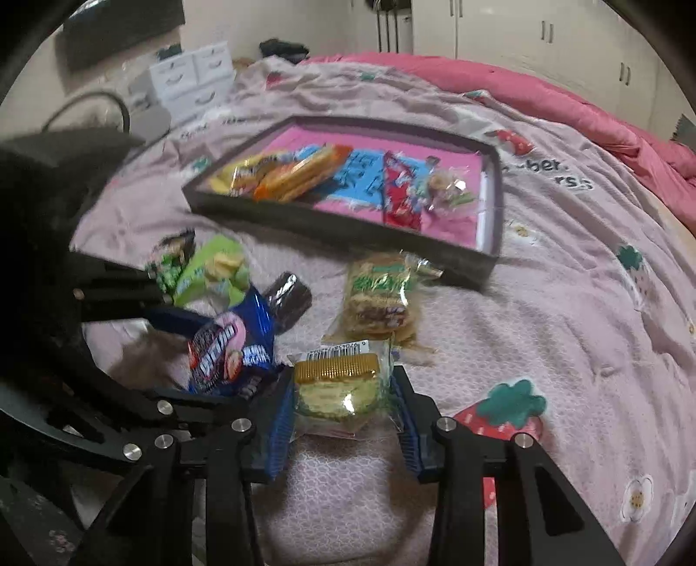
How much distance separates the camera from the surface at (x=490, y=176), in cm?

24.2

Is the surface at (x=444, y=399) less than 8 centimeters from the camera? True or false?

false

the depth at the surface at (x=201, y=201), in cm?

22.6

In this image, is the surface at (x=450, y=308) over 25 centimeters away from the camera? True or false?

false

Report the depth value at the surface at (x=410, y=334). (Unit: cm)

14.9

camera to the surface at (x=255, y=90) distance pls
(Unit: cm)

53.0

